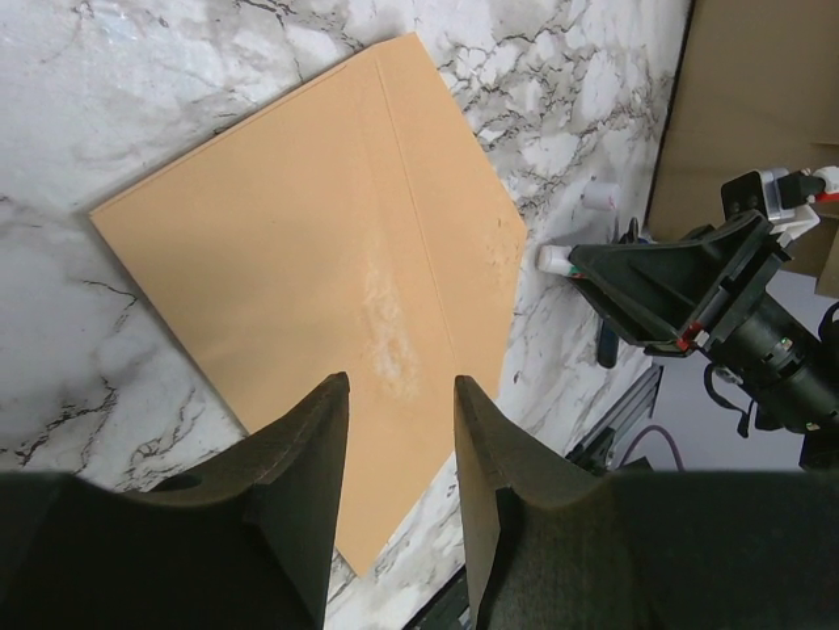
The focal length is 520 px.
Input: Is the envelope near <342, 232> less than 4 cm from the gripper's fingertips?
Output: No.
